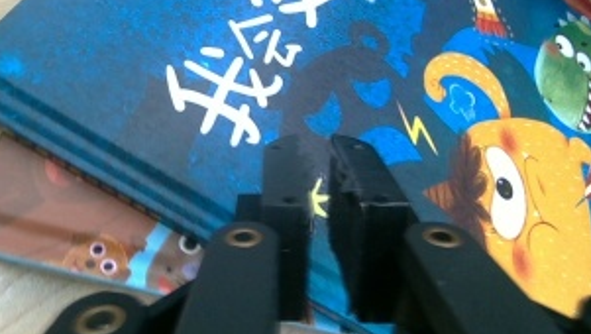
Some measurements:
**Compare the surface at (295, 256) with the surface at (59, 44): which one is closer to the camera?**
The surface at (295, 256)

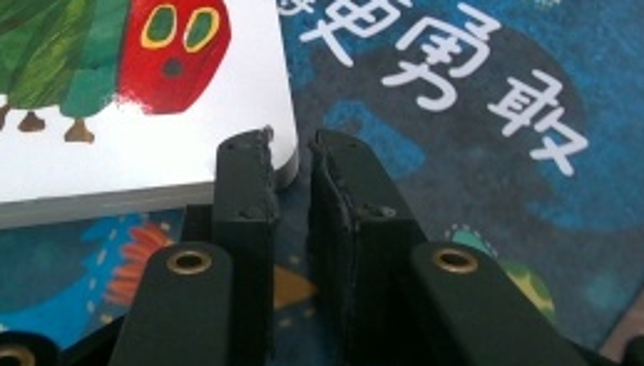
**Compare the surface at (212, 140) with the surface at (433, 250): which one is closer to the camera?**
The surface at (433, 250)

